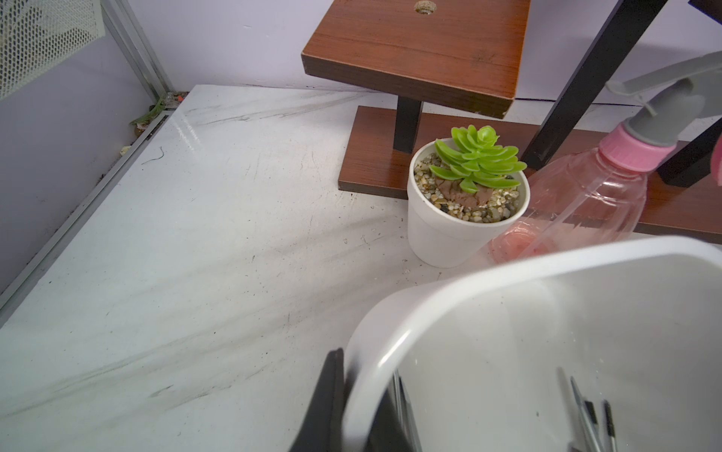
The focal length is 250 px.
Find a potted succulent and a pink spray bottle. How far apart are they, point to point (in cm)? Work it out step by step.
Potted succulent: at (467, 189), depth ≈ 19.2 cm
Pink spray bottle: at (587, 192), depth ≈ 17.9 cm
Gap across the image ≈ 8.0 cm
Depth gap = 19.2 - 17.9 = 1.3 cm
Total distance = √(gap across the image² + depth gap²) = √(8.0² + 1.3²) = 8.1 cm
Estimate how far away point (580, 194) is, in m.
0.183
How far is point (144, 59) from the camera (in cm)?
42.6
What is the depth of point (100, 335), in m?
0.223
